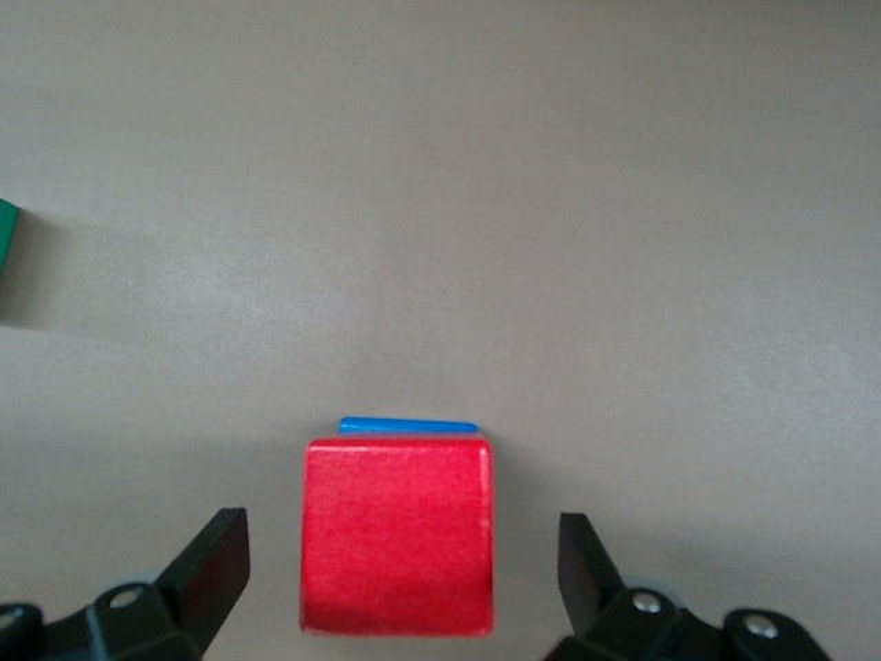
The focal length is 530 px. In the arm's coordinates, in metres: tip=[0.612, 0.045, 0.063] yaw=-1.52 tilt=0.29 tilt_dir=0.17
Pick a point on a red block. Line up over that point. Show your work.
Red block: at (395, 539)
Going straight down, the gripper lands at: (408, 526)
Error right in the image ≈ 0.000 m
Error up in the image ≈ 0.002 m
Image right, in the arm's axes = (cos(yaw), sin(yaw)) = (cos(-1.52), sin(-1.52)) = (0.051, -0.999)
Image up, in the arm's axes = (-sin(yaw), cos(yaw)) = (0.999, 0.051)
Move = error right · image right + error up · image up = 0.000 · (0.051, -0.999) + 0.002 · (0.999, 0.051) = (0.002, 0.000) m
Target = tip + move = (0.612, 0.045) + (0.002, 0.000) = (0.614, 0.045) m
Length of the move = √(0.002² + 0.000²) = 0.002 m
Lined up to begin with (within 0.02 m)? 0.002 < 0.02, so yes
